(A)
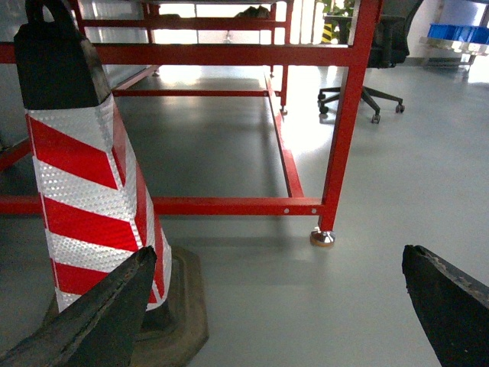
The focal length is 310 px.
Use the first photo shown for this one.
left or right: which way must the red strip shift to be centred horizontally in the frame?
right
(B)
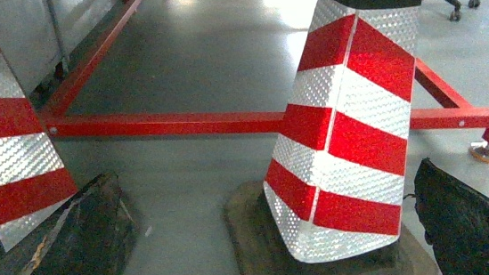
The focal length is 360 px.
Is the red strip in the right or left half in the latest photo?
right
